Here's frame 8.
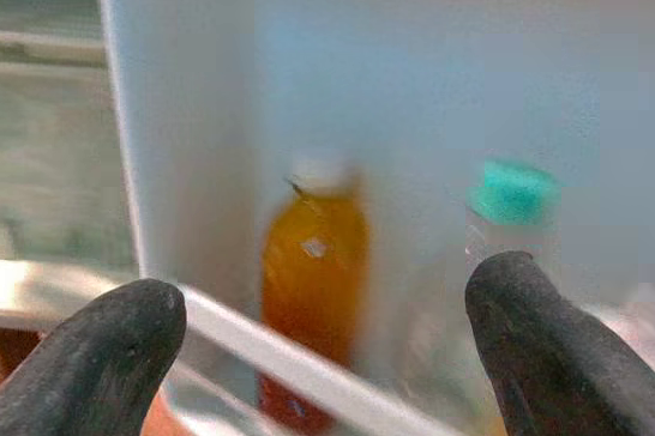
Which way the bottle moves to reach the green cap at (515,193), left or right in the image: right.
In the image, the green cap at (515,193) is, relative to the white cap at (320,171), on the right.
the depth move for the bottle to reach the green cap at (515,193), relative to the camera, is closer
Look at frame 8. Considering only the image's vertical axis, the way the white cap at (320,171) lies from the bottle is up.
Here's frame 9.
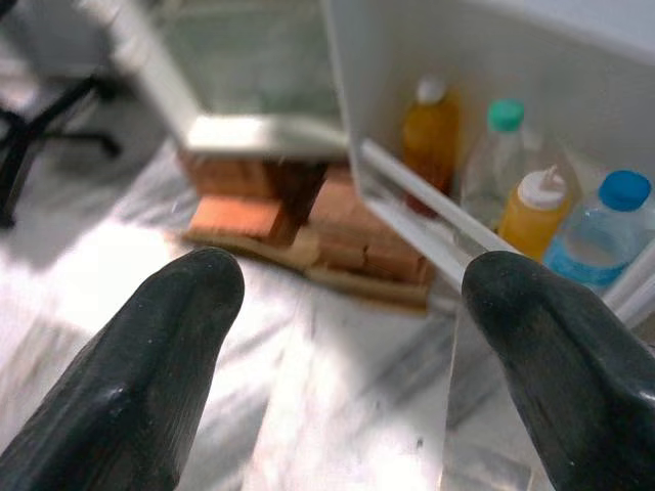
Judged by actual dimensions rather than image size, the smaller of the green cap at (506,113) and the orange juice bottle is the green cap.
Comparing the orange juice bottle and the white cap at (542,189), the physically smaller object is the white cap.
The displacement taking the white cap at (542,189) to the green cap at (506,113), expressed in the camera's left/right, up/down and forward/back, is 2 in left, 3 in up and 1 in back.
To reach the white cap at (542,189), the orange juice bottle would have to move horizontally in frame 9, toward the right.
